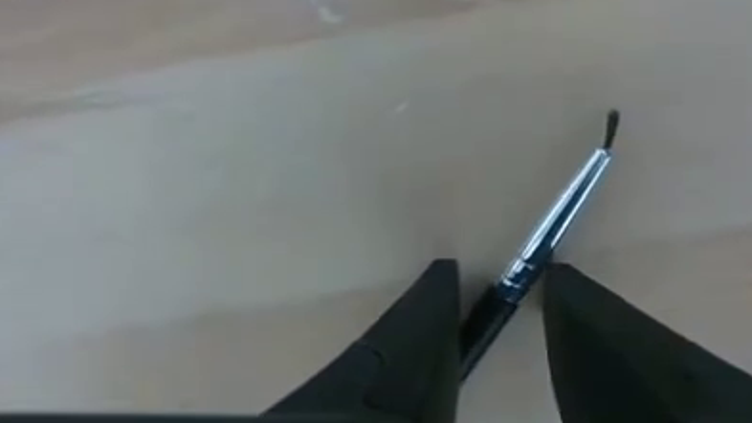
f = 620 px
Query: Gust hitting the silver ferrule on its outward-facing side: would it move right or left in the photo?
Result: left
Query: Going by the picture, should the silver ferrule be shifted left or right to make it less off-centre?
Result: left
